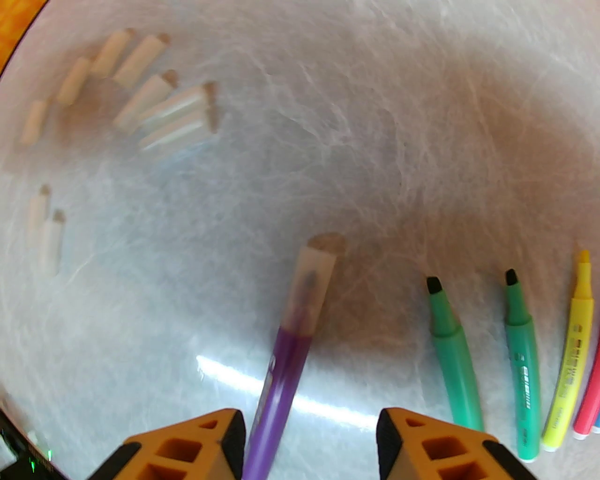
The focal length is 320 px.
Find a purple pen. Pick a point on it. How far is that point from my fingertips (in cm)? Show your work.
Where the fingertips would meet: at (309, 413), depth ≈ 9.0 cm
Purple pen: at (315, 264), depth ≈ 14.0 cm
Forward = object depth − fingertip depth = 14.0 − 9.0 = 5.0 cm
Right of the fingertips ≈ 0.4 cm
Down from the fingertips ≈ -4.6 cm
Distance = √(forward² + right² + down²) = √(5.0² + 0.4² + (-4.6)²) = 6.8 cm
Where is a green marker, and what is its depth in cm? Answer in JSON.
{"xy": [453, 354], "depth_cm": 12.3}
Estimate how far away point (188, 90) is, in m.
0.147
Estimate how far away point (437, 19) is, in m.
0.131
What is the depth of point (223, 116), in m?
0.145
